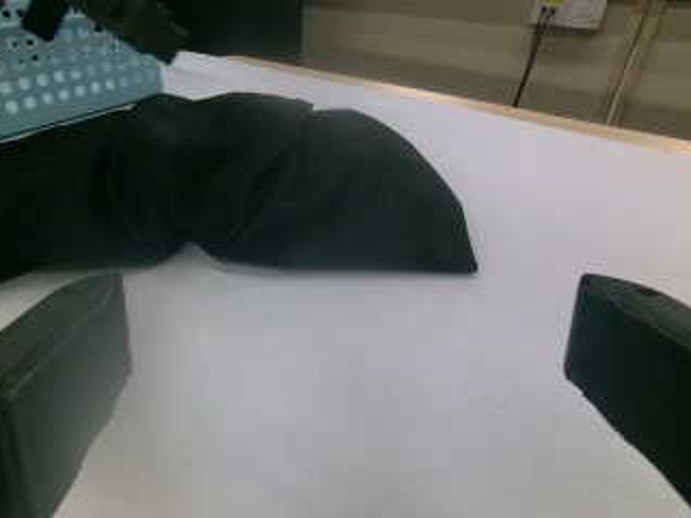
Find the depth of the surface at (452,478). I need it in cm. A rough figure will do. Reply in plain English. From the lens, the surface at (452,478) is about 15 cm away.
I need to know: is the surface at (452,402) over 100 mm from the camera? yes
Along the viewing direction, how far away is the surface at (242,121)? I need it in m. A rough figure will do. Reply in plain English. Seen from the camera, the surface at (242,121) lies at a depth of 0.24 m.
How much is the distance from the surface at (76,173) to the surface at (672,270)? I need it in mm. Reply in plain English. The 3D distance between the surface at (76,173) and the surface at (672,270) comes to 298 mm.
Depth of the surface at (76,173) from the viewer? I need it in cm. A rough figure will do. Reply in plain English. Measured from the camera, the surface at (76,173) is 22 cm away.
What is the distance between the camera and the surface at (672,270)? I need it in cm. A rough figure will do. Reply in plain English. The camera sees the surface at (672,270) at a depth of 25 cm.
